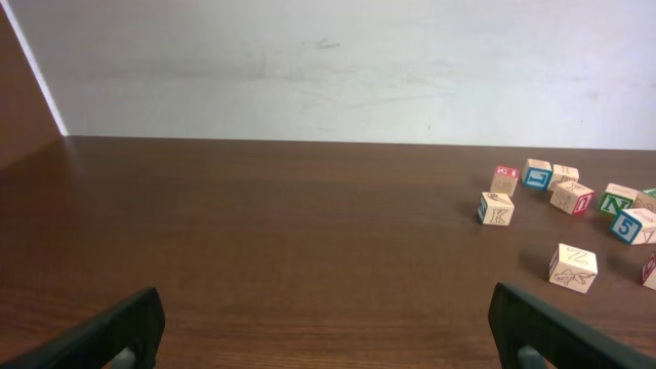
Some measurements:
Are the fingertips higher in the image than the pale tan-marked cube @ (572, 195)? nope
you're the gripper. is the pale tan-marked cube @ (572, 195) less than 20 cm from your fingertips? nope
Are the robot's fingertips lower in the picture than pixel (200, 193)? yep
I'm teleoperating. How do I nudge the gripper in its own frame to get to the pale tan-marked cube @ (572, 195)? 30.9 cm to the right, 12.3 cm down, 30.0 cm forward
